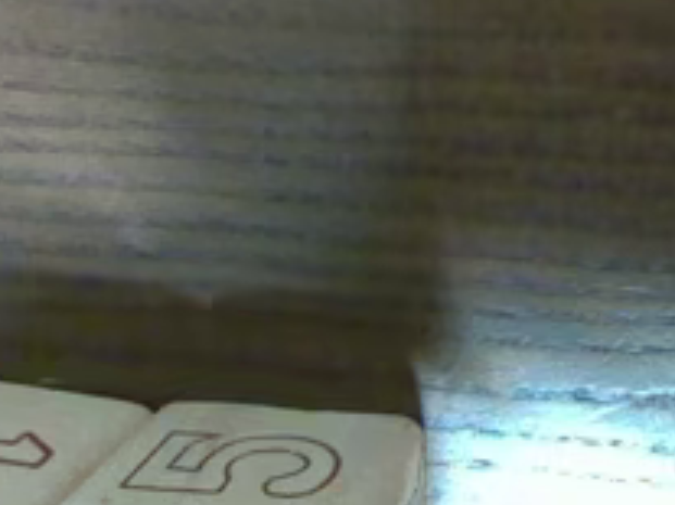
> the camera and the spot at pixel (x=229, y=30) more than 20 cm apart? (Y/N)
N
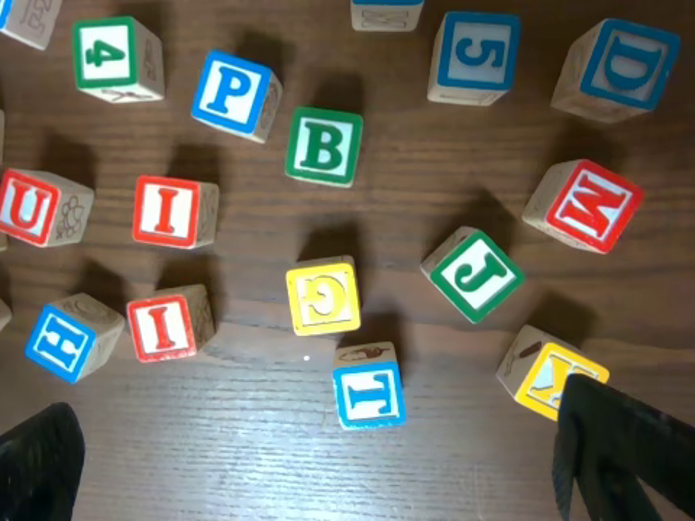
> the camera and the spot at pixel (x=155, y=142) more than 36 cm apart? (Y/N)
N
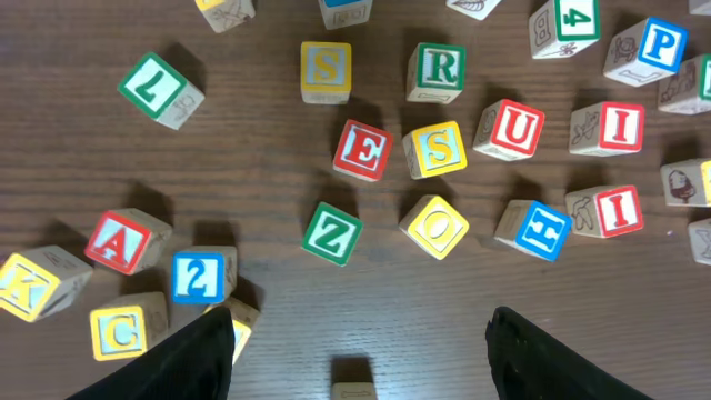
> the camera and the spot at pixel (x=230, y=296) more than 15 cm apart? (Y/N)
Y
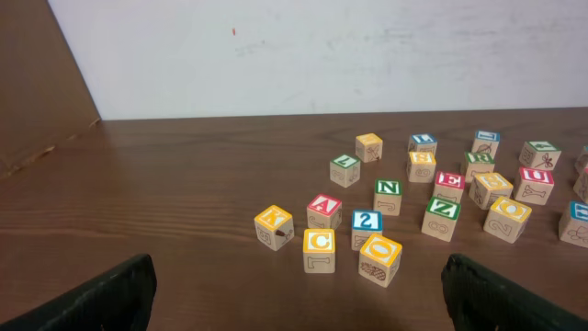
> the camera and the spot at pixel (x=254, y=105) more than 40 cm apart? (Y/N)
Y
